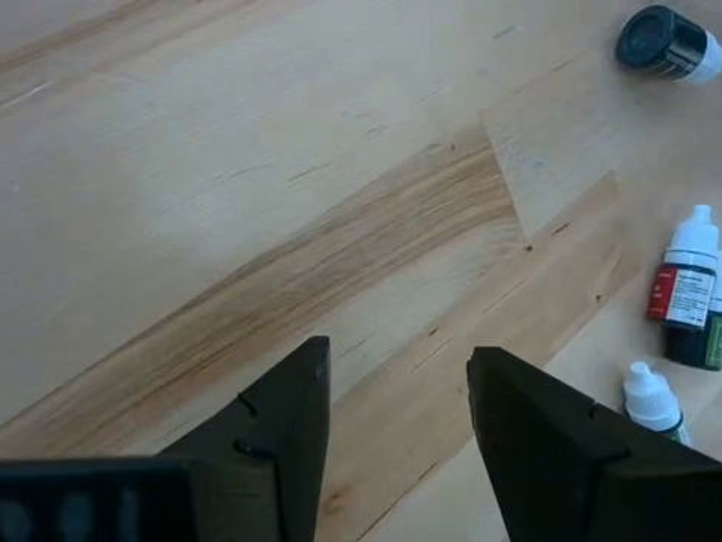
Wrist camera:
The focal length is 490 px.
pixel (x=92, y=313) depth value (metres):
0.10
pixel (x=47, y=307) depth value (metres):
0.09
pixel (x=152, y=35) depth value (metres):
0.10
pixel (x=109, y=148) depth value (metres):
0.10
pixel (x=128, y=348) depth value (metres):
0.10
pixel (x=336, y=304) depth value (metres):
0.12
